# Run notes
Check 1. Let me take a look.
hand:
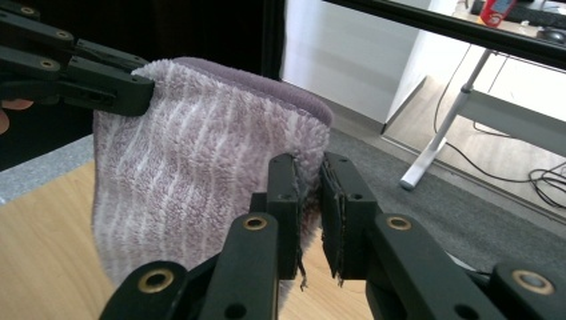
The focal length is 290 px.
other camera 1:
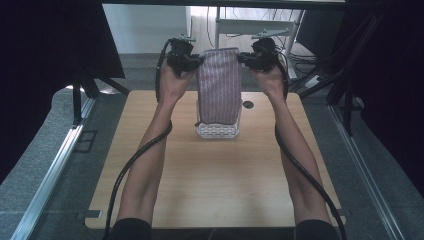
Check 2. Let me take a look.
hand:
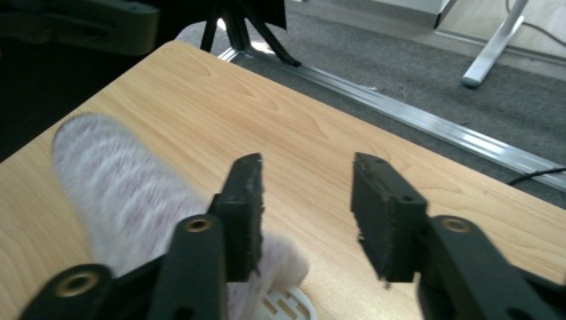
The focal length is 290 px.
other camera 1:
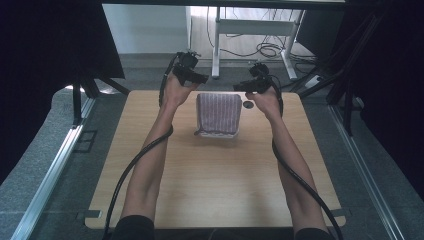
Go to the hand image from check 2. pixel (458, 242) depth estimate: 61 millimeters
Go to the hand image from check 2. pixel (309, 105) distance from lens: 397 millimeters
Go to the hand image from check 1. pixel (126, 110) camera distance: 157 millimeters
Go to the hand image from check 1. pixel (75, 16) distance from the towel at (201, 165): 1232 millimeters
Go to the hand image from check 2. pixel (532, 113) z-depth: 1065 millimeters
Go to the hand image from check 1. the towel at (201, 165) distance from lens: 145 millimeters
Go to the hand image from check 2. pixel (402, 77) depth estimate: 1247 millimeters
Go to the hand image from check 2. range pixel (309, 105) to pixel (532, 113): 1115 millimeters
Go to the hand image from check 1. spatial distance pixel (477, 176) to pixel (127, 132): 1721 millimeters
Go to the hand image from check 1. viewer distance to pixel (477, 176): 1491 millimeters
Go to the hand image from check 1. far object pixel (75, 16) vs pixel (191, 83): Pixel (75, 16)
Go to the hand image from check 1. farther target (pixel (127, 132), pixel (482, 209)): Pixel (482, 209)
